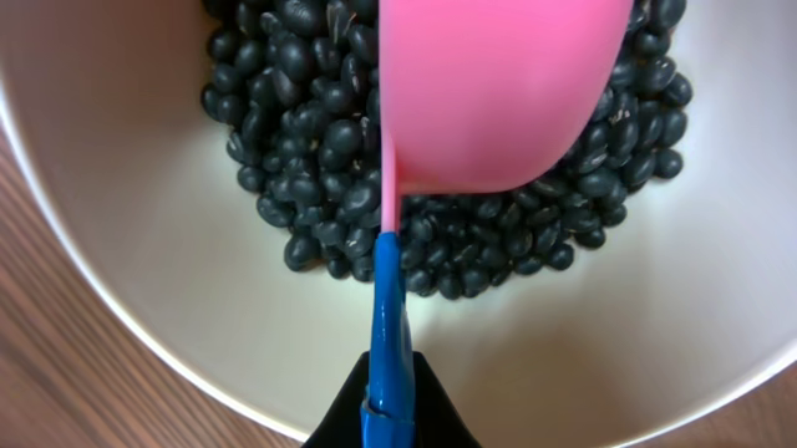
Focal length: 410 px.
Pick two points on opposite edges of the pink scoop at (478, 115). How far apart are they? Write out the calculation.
Actual size ≈ 4.5 cm
Edge pixels: (381, 115), (589, 115)
Size in pixels = 589 - 381 = 208 px
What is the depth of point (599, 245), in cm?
12.6
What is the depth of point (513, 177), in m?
0.095
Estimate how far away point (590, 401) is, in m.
0.100
